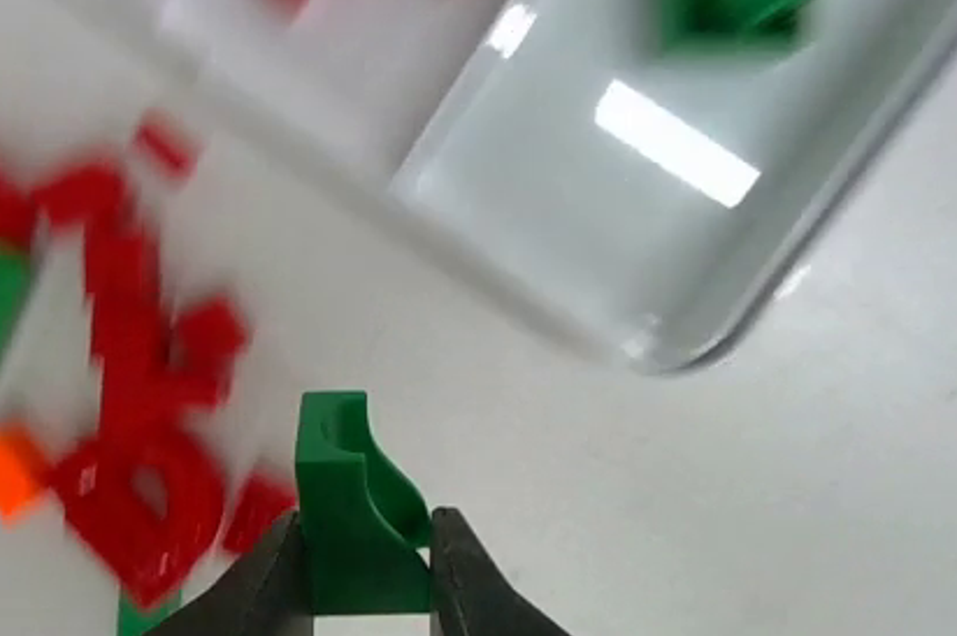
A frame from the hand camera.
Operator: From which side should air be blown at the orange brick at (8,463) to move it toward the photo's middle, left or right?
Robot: left
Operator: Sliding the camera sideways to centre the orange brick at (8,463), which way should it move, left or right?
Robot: left
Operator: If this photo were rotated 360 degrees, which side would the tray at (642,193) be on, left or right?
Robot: right
